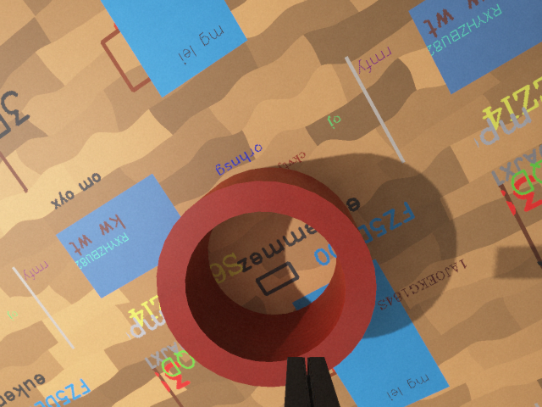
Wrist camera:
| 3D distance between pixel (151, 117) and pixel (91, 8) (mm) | 64 |
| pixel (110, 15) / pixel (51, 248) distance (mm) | 140 |
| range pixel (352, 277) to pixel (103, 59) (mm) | 174 |
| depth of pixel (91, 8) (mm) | 212 |
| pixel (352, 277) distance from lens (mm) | 183 |
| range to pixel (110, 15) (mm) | 212 |
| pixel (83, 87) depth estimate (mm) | 222 |
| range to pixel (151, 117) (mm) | 222 |
